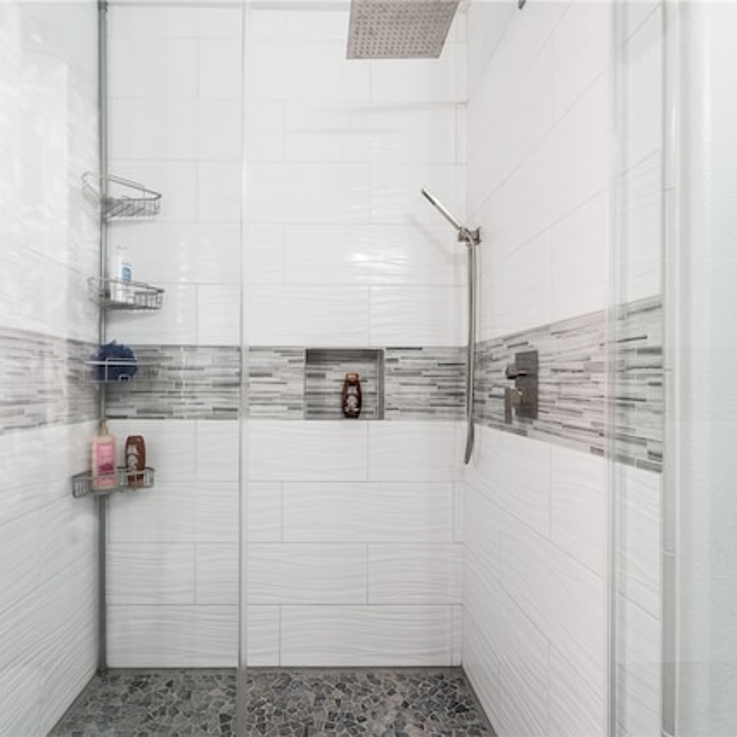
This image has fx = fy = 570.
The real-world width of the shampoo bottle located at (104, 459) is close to 0.07 m.
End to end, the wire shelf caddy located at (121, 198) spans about 0.28 m.
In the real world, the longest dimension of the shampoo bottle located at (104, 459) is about 0.22 m.
